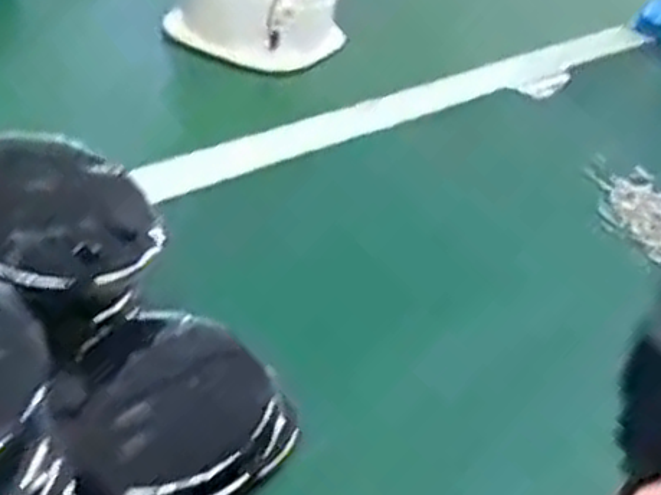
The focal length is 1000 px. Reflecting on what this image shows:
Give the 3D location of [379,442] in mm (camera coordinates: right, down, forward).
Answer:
(35, 143, 752)

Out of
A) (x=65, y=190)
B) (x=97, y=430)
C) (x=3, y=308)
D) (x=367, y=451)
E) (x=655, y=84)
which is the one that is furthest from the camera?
(x=655, y=84)

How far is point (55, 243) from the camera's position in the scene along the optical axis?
0.435m

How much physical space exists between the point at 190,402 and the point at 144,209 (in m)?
0.105

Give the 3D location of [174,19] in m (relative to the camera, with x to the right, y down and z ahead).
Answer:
(-0.131, -0.193, 0.827)

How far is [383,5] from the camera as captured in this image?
1629 millimetres

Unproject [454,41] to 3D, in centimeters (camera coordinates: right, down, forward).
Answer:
(20.4, -34.5, 168.6)

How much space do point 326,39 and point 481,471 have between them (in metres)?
0.358

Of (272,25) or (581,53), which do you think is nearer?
(272,25)

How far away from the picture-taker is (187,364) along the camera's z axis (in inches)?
16.90

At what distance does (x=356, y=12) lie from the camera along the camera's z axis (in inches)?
65.04

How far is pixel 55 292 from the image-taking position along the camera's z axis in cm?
43.1

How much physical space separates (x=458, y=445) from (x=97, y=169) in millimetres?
381

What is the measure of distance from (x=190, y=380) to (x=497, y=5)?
1.297m

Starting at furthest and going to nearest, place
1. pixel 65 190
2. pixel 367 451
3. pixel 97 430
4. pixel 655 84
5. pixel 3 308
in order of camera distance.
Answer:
pixel 655 84 > pixel 367 451 > pixel 65 190 > pixel 97 430 > pixel 3 308

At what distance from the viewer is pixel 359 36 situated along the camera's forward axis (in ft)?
5.552

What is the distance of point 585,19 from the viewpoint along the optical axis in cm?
161.1

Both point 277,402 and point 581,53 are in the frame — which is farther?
point 581,53

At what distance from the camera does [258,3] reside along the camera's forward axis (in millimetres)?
767

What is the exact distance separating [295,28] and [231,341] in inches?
16.09

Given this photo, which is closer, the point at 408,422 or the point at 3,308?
the point at 3,308

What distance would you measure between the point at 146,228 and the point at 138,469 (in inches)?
4.70

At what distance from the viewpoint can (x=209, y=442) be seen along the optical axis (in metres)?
0.424
